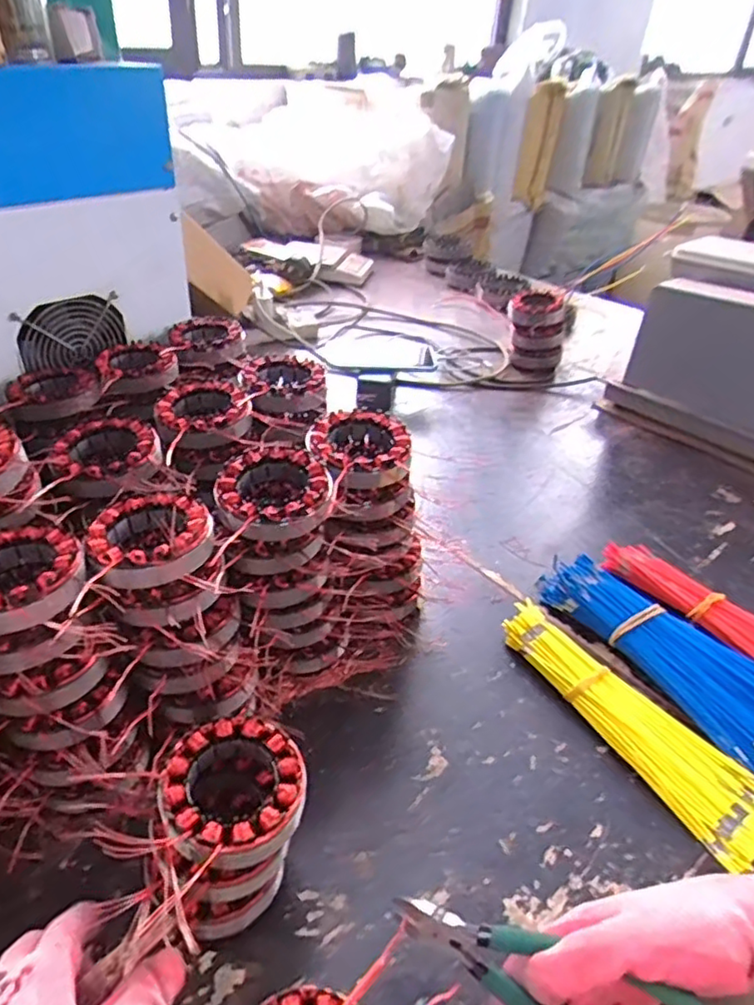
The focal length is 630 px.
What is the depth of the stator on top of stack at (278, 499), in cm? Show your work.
Edges: (212, 493), (330, 493)
Actual size ≈ 9.1 cm
Size in the image = 330 - 212 = 118 px
Depth = focal length · actual size / size in the image = 630 · 9.1 / 118 = 48.6 cm
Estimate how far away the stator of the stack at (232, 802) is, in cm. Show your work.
Edges: (232, 718), (232, 870)
Actual size ≈ 9.5 cm
Size in the image = 870 - 718 = 152 px
Depth = focal length · actual size / size in the image = 630 · 9.5 / 152 = 39.4 cm
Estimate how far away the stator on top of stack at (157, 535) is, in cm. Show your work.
Edges: (85, 542), (214, 542)
Actual size ≈ 9.1 cm
Size in the image = 214 - 85 = 129 px
Depth = focal length · actual size / size in the image = 630 · 9.1 / 129 = 44.4 cm
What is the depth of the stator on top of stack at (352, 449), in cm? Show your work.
Edges: (307, 448), (412, 448)
Actual size ≈ 8.8 cm
Size in the image = 412 - 307 = 105 px
Depth = focal length · actual size / size in the image = 630 · 8.8 / 105 = 52.8 cm
